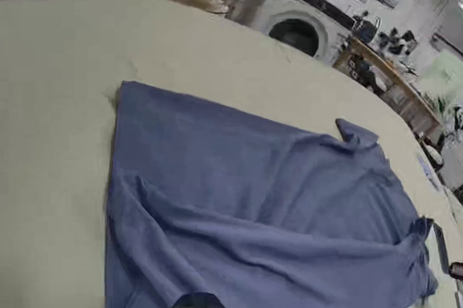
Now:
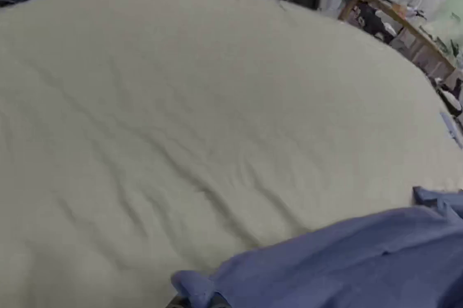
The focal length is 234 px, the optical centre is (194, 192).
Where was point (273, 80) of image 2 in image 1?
[269, 102]
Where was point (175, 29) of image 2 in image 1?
[190, 46]
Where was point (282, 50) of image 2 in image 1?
[279, 81]
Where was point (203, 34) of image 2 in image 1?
[213, 55]
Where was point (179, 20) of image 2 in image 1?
[194, 40]
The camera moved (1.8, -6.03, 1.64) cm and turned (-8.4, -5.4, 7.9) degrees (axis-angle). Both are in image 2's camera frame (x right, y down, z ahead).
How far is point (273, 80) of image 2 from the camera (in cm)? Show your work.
Match in image 1: (269, 102)
Lens distortion: too large to triangulate
Estimated depth: about 35.1 cm
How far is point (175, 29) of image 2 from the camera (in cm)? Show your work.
Match in image 1: (190, 46)
Lens distortion: too large to triangulate
Estimated depth: about 36.9 cm
